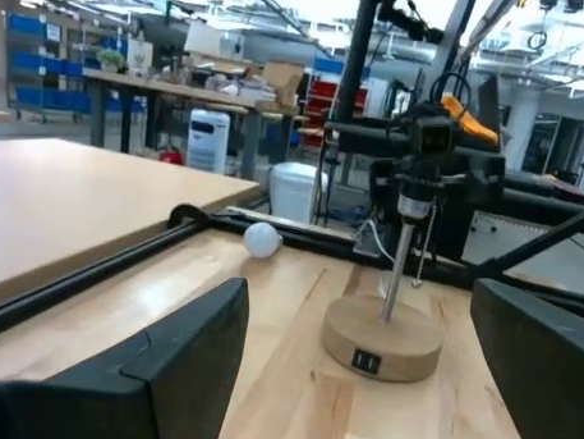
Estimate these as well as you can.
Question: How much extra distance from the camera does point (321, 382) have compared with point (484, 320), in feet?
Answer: Roughly 1.0 feet farther from the camera.

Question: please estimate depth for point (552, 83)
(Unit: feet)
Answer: That's 15.4 feet.

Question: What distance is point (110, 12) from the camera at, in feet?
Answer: That's 17.5 feet.

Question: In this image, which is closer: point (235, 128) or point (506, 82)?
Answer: Closer: point (235, 128)

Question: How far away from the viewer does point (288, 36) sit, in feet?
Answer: Roughly 17.4 feet.

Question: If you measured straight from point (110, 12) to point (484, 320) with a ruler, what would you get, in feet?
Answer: Around 20.6 feet, point to point.

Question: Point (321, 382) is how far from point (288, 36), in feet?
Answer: 18.0 feet or so.

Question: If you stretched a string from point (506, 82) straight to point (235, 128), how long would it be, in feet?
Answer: My estimate is 12.2 feet.

